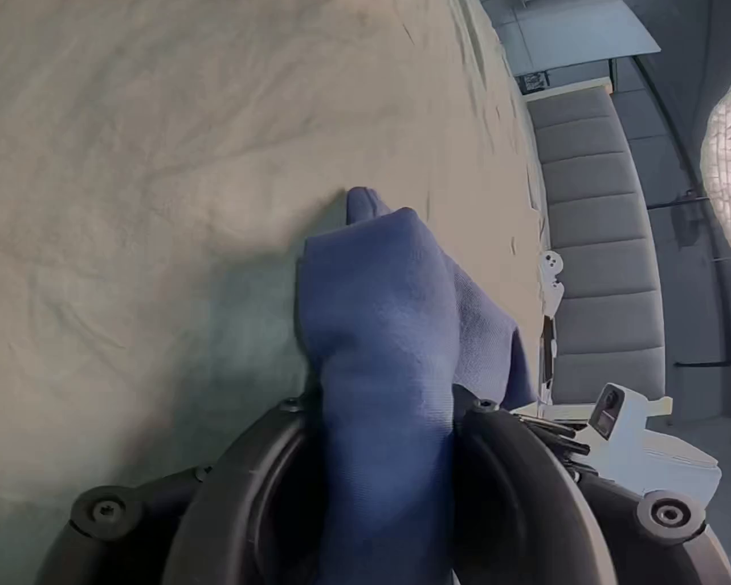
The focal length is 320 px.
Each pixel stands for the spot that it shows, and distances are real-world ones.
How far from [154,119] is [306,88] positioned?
0.085 meters

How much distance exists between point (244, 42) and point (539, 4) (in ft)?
13.583

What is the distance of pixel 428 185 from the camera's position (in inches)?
9.91

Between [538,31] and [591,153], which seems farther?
[538,31]

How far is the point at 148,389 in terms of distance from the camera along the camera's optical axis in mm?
86

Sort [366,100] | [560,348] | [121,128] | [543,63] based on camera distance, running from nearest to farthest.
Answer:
[121,128] < [366,100] < [560,348] < [543,63]

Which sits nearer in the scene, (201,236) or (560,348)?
(201,236)

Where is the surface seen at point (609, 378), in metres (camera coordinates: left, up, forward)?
(-0.656, -0.260, 0.707)

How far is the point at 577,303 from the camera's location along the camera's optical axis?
805 mm

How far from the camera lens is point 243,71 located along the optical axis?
0.111m

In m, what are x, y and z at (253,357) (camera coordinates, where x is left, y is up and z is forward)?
(0.043, -0.025, 0.119)

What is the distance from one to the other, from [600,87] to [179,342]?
4.615 ft

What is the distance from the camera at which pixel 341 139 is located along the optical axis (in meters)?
0.165

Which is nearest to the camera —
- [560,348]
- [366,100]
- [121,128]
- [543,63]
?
[121,128]

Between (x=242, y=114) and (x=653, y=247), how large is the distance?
1076 mm

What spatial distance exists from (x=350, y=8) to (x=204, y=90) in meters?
0.152

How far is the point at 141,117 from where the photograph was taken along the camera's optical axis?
0.080 metres

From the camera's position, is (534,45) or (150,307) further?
(534,45)

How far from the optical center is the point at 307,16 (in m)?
0.138

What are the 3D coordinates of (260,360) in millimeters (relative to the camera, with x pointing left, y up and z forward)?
(41, -27, 121)

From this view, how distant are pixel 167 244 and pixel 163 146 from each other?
33 millimetres

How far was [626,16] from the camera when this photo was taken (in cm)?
154.8

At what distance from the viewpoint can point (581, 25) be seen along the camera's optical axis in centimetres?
183.5
